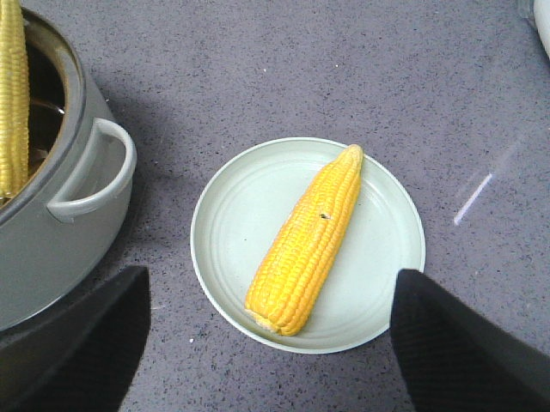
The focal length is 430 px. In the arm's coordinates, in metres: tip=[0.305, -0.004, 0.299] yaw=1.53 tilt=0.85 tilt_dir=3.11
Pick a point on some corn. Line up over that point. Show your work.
Corn: at (293, 270)
Going straight down, the gripper lands at: (269, 372)
Offset right in the picture ≈ 0.016 m
Offset up in the picture ≈ 0.065 m
Picture right, in the arm's axes = (cos(yaw), sin(yaw)) = (cos(1.53), sin(1.53)) = (0.041, 0.999)
Picture up, in the arm's axes = (-sin(yaw), cos(yaw)) = (-0.999, 0.041)
Move = offset right × picture right + offset up × picture up = 0.016 × (0.041, 0.999) + 0.065 × (-0.999, 0.041) = (-0.064, 0.019) m
Goal = tip + move = (0.305, -0.004) + (-0.064, 0.019) = (0.241, 0.015) m
Distance to move = √((-0.064)² + 0.019²) = 0.067 m
Lined up before moving (within 0.02 m)? 0.067 ≥ 0.02, so no
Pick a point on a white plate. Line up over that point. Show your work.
White plate: at (247, 201)
Going straight down, the gripper lands at: (269, 372)
Offset right in the picture ≈ -0.023 m
Offset up in the picture ≈ 0.143 m
Picture right, in the arm's axes = (cos(yaw), sin(yaw)) = (cos(1.53), sin(1.53)) = (0.041, 0.999)
Picture up, in the arm's axes = (-sin(yaw), cos(yaw)) = (-0.999, 0.041)
Move = offset right × picture right + offset up × picture up = -0.023 × (0.041, 0.999) + 0.143 × (-0.999, 0.041) = (-0.144, -0.017) m
Goal = tip + move = (0.305, -0.004) + (-0.144, -0.017) = (0.161, -0.021) m
Distance to move = √((-0.144)² + (-0.017)²) = 0.145 m
Lined up before moving (within 0.02 m)? 0.145 ≥ 0.02, so no
